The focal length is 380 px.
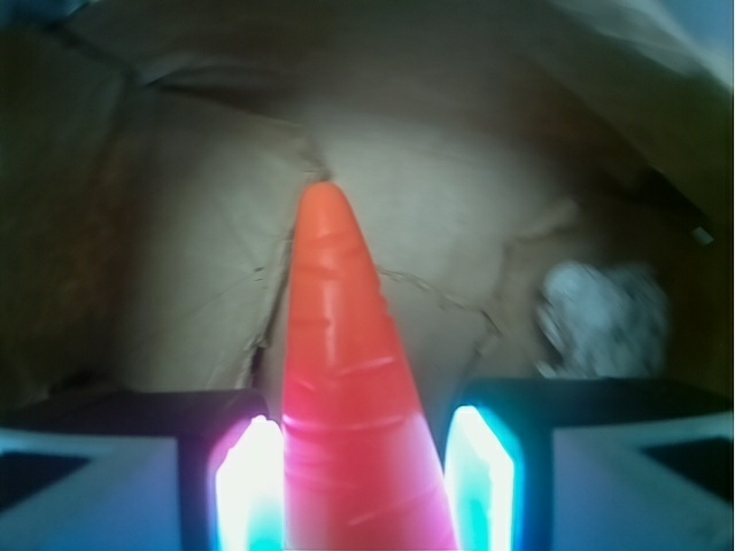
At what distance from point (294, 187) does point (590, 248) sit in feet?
0.499

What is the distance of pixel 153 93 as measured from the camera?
194mm

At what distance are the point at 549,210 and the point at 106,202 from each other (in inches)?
8.97

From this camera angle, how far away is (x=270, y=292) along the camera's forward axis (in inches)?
7.46

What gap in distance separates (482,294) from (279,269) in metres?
0.101

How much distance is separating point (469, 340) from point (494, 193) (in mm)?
73

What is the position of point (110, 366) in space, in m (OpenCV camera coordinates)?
(-0.123, 0.044, 0.189)

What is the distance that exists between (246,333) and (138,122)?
12.5 cm

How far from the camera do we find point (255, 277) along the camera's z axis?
19.1cm

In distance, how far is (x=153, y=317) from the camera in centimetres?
19.0

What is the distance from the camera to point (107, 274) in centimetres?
19.0

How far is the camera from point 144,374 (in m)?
0.189

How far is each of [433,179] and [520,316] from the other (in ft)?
0.264

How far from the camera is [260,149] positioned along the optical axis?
0.190 m

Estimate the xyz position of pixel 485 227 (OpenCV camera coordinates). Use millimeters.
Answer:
(66, -26, 184)

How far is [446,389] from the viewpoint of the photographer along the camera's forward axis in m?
0.185

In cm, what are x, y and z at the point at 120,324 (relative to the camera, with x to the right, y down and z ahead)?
(-11.8, 2.2, 19.0)

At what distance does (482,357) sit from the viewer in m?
0.186
